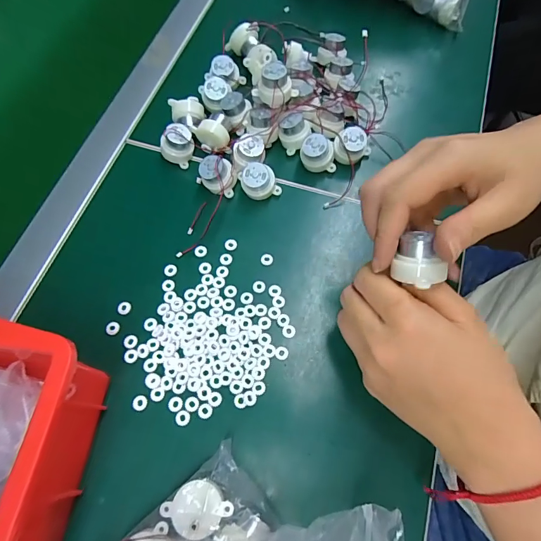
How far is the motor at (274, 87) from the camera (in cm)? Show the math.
Endpoints: (264, 65), (283, 105)
Physical span ≈ 4.2 cm
Apparent span = √((283 − 264)² + (105 − 65)²) = 44 px
Focal length ≈ 370 px
Depth = focal length × physical span ÷ apparent span = 370 × 4.2 ÷ 44 = 35.3 cm
